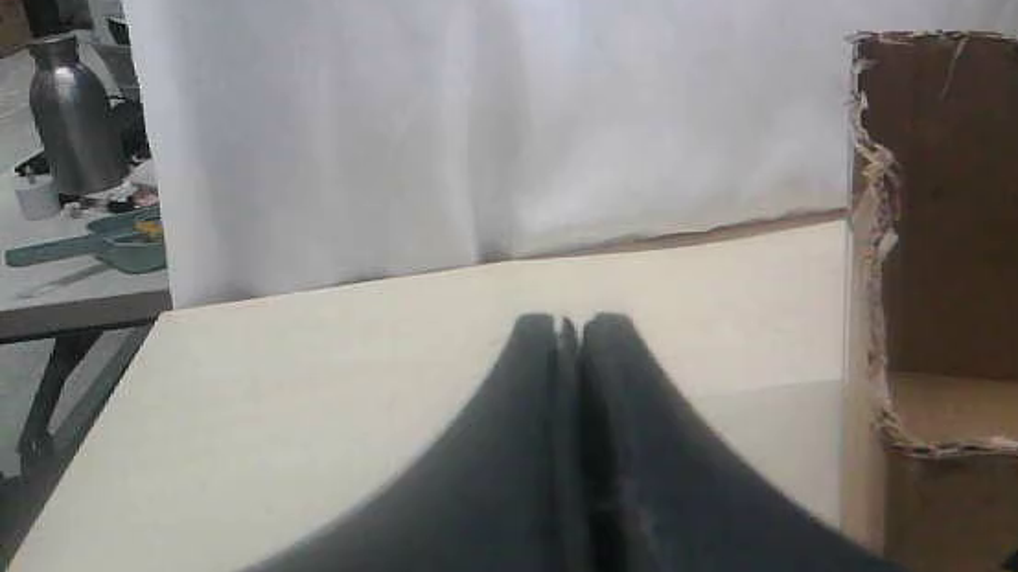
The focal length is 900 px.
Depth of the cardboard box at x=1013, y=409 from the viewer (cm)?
47.3 centimeters
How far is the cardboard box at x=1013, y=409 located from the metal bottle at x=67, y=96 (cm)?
90.6 centimeters
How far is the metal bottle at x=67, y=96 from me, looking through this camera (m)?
0.936 meters
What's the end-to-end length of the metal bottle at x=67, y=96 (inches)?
6.4 inches
